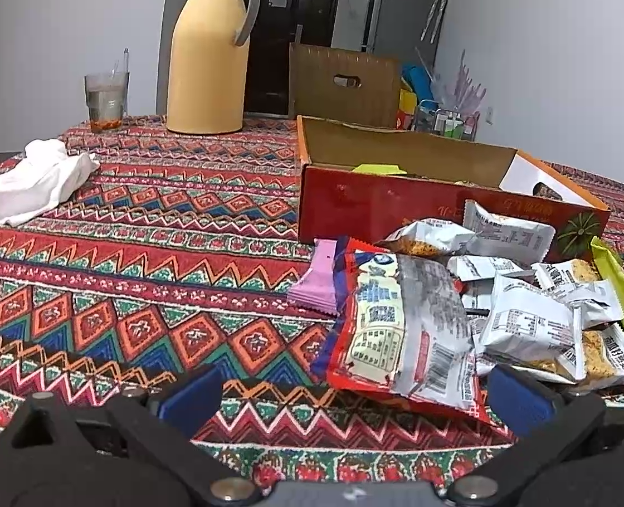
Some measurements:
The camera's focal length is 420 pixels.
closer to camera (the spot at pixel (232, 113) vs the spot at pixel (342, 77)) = spot at pixel (232, 113)
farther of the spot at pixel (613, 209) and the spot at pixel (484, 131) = spot at pixel (484, 131)
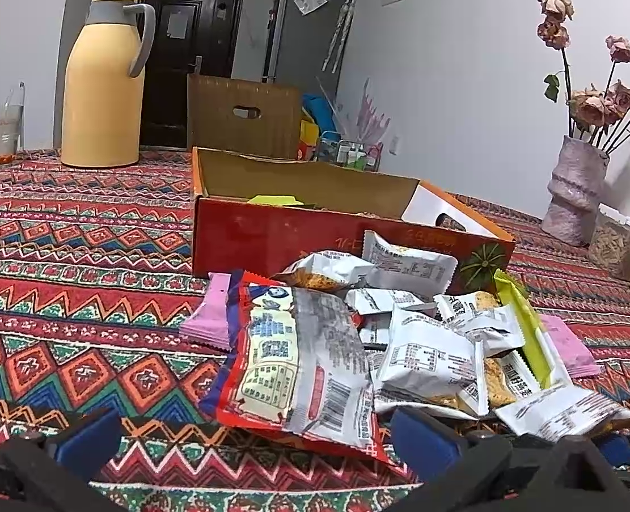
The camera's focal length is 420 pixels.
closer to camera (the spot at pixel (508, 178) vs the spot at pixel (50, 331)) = spot at pixel (50, 331)
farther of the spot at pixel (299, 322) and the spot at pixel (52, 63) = spot at pixel (52, 63)
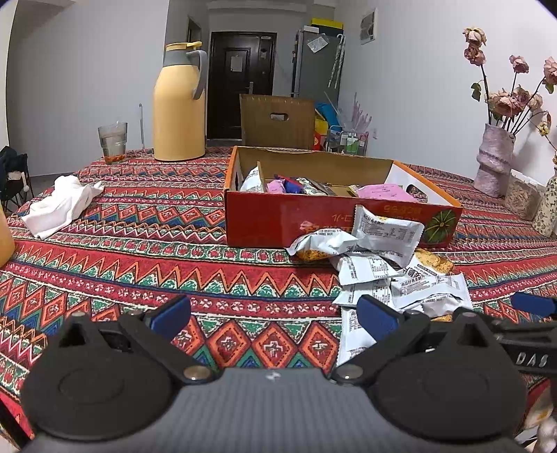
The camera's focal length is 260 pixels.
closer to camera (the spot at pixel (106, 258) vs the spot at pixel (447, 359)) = spot at pixel (447, 359)
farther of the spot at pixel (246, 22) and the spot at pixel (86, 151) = spot at pixel (246, 22)
